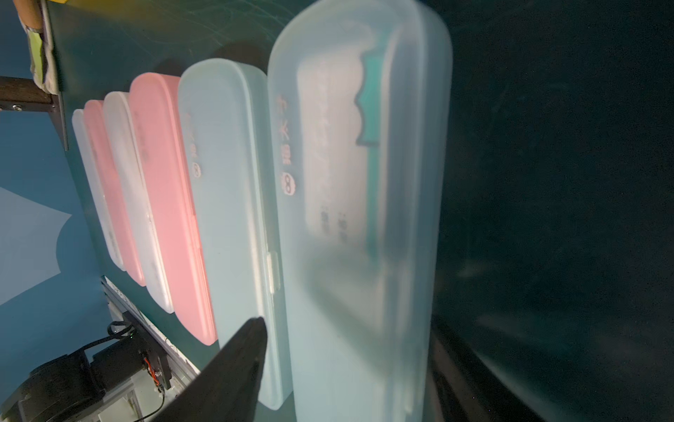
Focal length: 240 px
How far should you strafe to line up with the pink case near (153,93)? Close to 13.1 centimeters left.
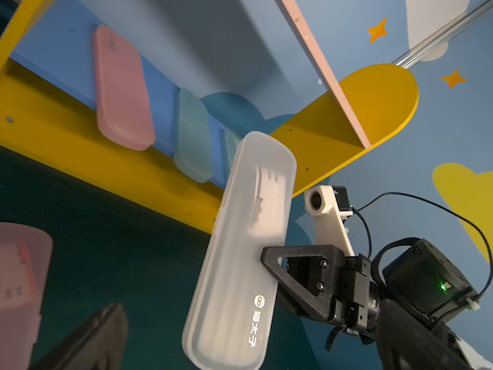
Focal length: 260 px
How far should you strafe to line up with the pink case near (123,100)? Close to 17.4 centimeters left.
